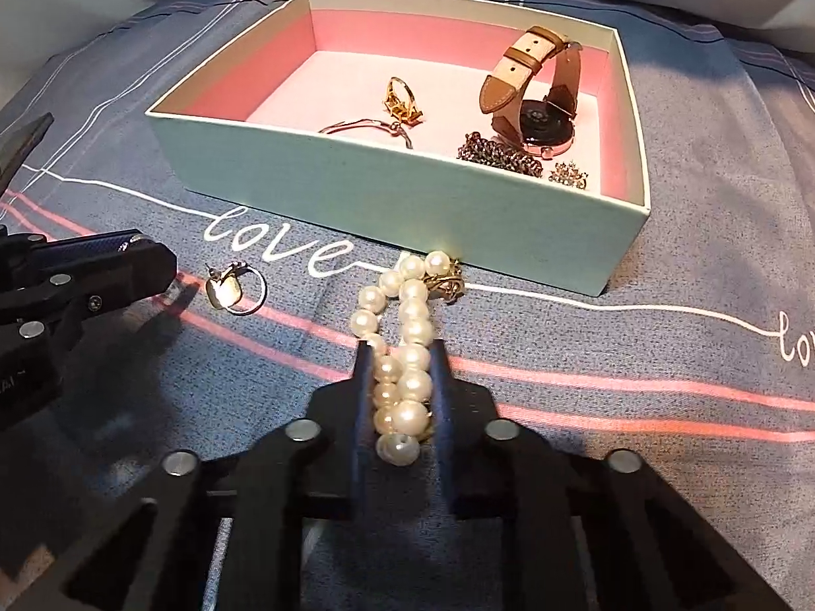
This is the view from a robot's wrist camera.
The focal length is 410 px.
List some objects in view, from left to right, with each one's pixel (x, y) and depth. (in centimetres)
- silver ring: [216, 278]; 14.8 cm
- gold ring: [405, 111]; 20.7 cm
- dark beaded bracelet: [478, 149]; 18.0 cm
- brown strap wristwatch: [502, 92]; 15.6 cm

